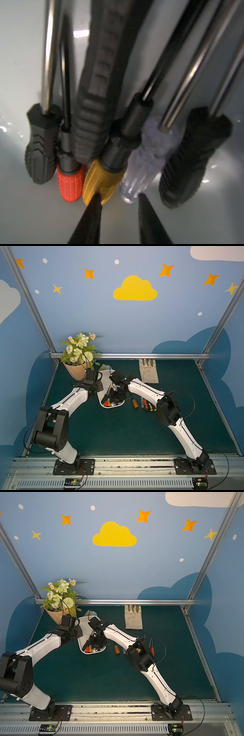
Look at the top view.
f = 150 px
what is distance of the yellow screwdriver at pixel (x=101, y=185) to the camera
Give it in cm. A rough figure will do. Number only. 10
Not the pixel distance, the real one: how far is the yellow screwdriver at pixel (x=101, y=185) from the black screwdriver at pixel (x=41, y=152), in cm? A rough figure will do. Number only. 4
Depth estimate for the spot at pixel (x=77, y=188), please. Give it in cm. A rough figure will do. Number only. 11
